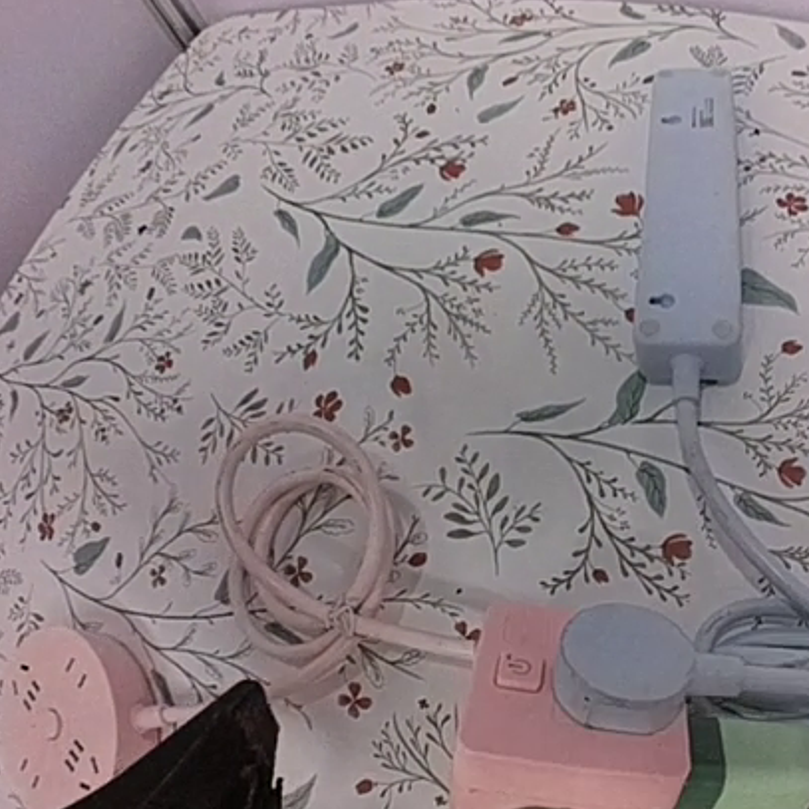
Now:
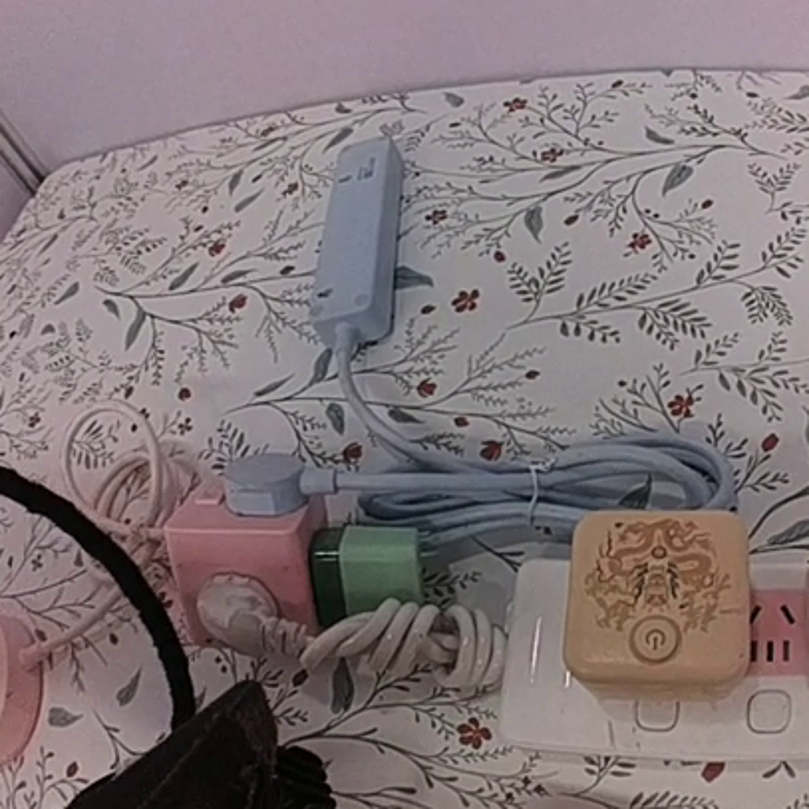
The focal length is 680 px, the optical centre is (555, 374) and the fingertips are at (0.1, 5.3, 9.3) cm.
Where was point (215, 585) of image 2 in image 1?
out of view
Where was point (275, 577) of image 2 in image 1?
out of view
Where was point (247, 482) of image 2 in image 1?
[612, 688]
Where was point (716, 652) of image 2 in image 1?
out of view
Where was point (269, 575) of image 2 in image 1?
out of view
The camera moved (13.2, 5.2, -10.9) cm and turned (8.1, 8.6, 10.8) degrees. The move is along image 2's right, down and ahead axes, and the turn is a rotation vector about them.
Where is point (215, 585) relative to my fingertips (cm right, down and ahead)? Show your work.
Match in image 1: out of view, so can't triangulate
Depth ≈ 23.6 cm
Right of the camera ≈ -13.4 cm
Down from the camera ≈ 8.3 cm
Offset = (right, down, depth) − fingertips = (-13.4, 8.3, 23.6) − (0.1, 5.3, 9.3) = (-13.5, 3.0, 14.3) cm
Between the fingers? no
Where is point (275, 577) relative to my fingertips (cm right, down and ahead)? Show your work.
Match in image 1: out of view, so can't triangulate
Depth ≈ 24.5 cm
Right of the camera ≈ -11.1 cm
Down from the camera ≈ 8.0 cm
Offset = (right, down, depth) − fingertips = (-11.1, 8.0, 24.5) − (0.1, 5.3, 9.3) = (-11.2, 2.7, 15.2) cm
Between the fingers? no
